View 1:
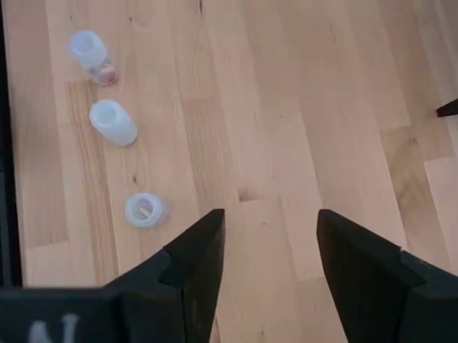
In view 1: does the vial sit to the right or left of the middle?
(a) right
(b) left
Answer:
(b) left
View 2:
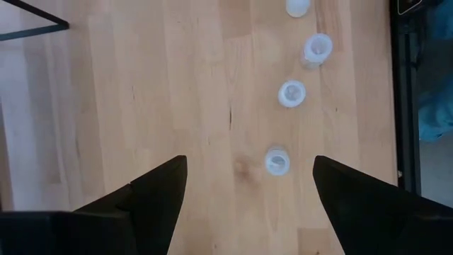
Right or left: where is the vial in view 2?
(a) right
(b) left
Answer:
(a) right
